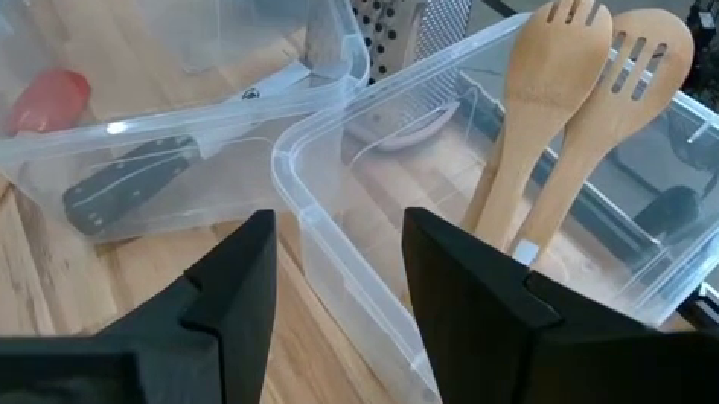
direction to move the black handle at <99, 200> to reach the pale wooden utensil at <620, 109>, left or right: right
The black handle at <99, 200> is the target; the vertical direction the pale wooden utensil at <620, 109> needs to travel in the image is down.
